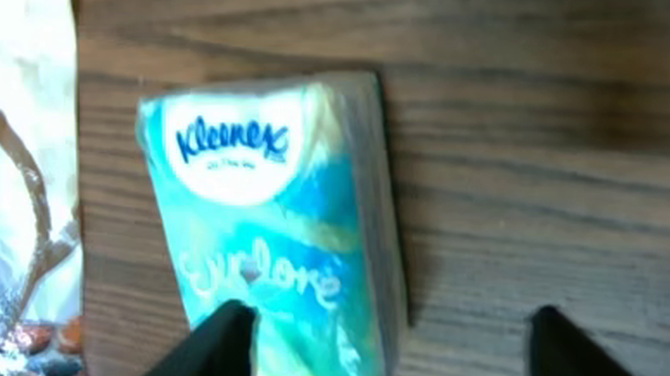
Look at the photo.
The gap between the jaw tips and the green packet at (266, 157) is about 5 cm.
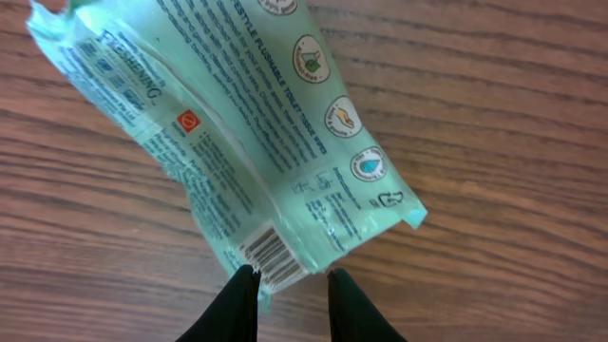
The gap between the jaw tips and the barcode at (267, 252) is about 3 cm.
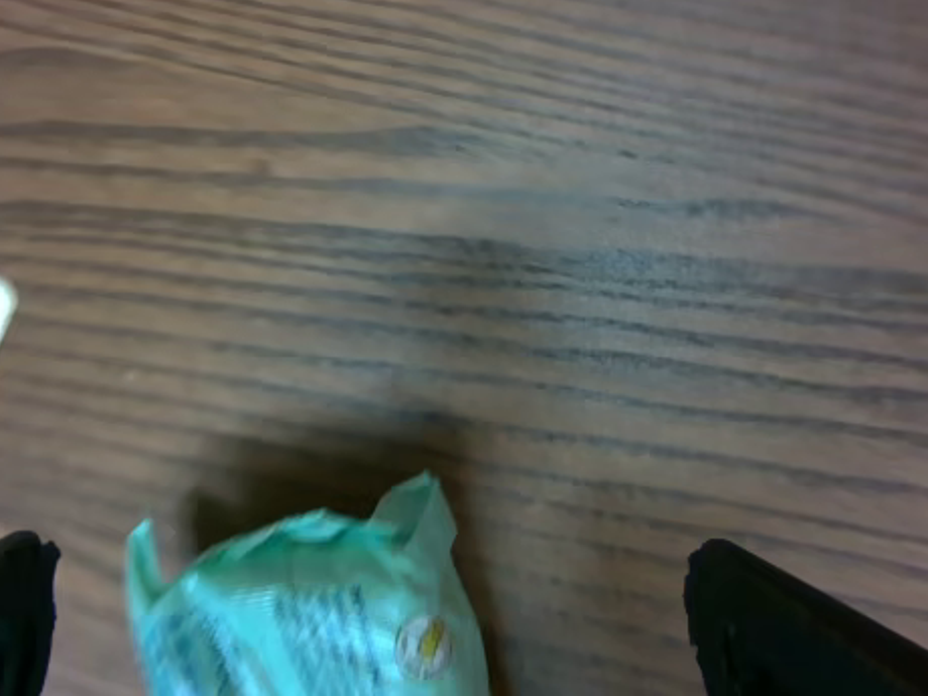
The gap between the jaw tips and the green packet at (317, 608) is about 3 cm.
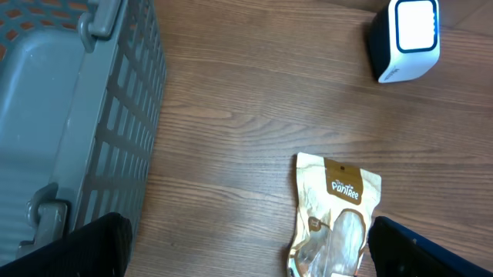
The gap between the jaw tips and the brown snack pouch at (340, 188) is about 31 cm.
